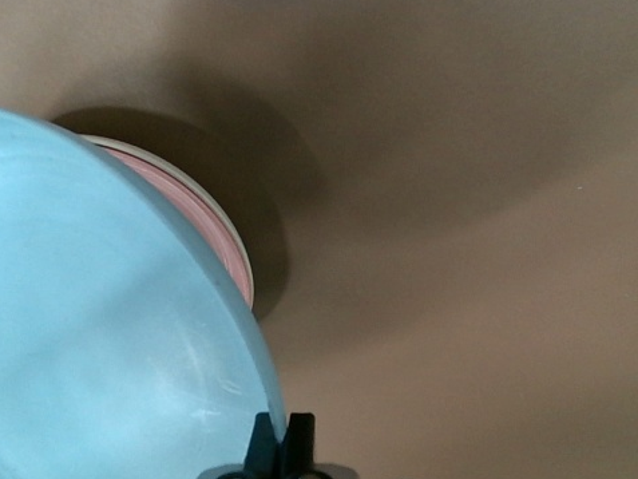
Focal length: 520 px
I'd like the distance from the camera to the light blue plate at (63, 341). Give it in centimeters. 19.0cm
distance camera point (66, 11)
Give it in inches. 11.1in
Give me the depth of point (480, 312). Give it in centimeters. 36.2cm
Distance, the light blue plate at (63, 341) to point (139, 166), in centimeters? 13.6cm
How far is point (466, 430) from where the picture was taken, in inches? 17.3in
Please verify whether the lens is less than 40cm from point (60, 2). yes
